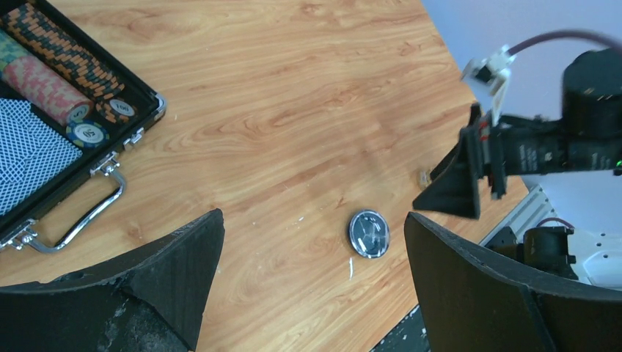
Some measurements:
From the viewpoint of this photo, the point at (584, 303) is 5 cm away.
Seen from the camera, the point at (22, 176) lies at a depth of 30 cm.
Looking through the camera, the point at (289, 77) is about 53 cm away.
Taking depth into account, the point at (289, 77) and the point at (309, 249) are 28 cm apart.
